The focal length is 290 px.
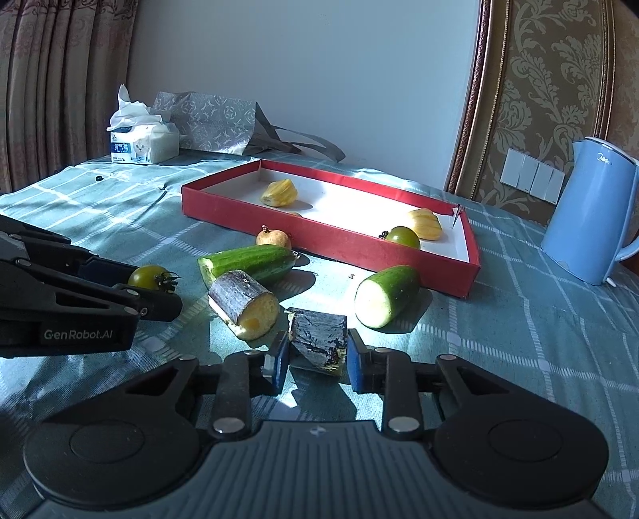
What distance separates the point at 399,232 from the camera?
277mm

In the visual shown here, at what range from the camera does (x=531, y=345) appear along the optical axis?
0.668 ft

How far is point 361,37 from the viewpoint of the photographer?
61.9 cm

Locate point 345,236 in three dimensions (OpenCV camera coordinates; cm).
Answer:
(2.5, -2.5, 25.3)

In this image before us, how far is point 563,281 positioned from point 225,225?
46.1 cm

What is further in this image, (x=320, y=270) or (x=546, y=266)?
(x=546, y=266)

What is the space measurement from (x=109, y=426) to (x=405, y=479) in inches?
2.41

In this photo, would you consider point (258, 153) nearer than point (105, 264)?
No

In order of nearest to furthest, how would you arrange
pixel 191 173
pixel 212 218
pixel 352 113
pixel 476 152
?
pixel 212 218 < pixel 191 173 < pixel 476 152 < pixel 352 113

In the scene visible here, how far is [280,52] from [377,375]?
906mm

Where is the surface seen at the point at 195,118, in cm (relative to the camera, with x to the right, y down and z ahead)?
(-26.2, -31.8, 55.4)

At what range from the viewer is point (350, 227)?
0.341m

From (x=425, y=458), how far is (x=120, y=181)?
514 millimetres

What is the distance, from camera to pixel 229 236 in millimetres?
286

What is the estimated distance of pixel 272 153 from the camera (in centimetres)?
62.6

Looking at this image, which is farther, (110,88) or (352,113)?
(110,88)

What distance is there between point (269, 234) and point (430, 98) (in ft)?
2.131

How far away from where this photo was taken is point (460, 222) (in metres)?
0.358

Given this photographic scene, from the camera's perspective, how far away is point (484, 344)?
0.663 ft

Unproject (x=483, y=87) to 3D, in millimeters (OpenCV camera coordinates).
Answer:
(382, -407, 514)

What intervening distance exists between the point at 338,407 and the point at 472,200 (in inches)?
24.11

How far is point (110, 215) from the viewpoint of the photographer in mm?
293

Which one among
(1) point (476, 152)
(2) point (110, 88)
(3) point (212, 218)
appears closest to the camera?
(3) point (212, 218)
